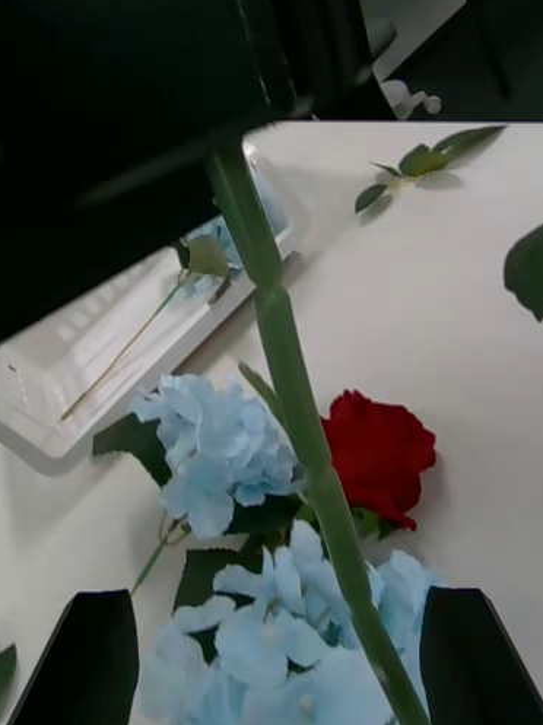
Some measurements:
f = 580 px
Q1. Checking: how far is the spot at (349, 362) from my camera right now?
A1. 45.0cm from the camera.

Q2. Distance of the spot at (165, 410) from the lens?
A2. I'd say 38.4cm.

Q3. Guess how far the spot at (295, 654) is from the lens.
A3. 23.0cm.

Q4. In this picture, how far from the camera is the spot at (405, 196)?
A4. Maybe 54.9cm.

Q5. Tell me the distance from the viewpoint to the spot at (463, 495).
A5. Looks like 33.0cm.

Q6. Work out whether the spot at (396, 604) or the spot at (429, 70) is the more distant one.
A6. The more distant is the spot at (429, 70).

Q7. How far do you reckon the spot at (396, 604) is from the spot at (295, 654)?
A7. Somewhere around 5.6cm.

